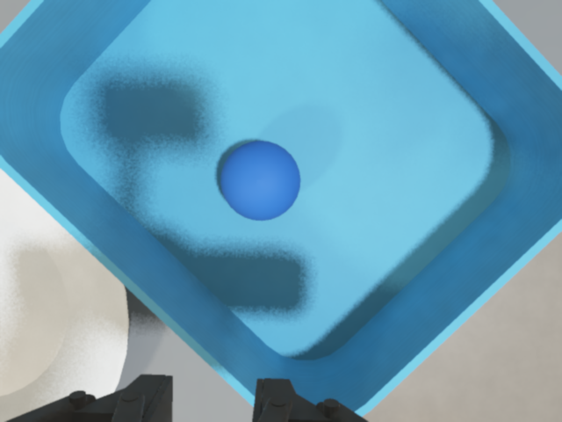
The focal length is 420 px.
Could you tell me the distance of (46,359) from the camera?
10.16 inches

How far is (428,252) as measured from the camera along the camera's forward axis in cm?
25.4

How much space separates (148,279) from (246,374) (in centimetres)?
6.5

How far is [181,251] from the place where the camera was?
253mm

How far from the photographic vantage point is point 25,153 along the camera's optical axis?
20.2 centimetres

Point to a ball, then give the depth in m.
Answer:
[260, 180], 0.207 m

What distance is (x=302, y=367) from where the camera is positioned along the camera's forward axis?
0.818 ft

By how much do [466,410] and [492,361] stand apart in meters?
0.124

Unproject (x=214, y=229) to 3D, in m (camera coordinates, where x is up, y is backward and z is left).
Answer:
(-0.011, -0.252, 0.039)

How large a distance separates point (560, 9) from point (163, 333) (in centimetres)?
30.2

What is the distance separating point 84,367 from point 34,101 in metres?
0.152

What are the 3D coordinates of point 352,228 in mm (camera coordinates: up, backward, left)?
(-10, -252, -43)

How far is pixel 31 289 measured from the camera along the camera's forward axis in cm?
25.4

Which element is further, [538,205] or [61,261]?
[61,261]

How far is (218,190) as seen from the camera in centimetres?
25.0

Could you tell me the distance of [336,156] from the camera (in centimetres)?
24.8

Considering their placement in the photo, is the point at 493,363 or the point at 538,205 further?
the point at 493,363

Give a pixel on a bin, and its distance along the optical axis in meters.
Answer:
[370, 139], 0.247 meters

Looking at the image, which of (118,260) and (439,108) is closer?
(118,260)
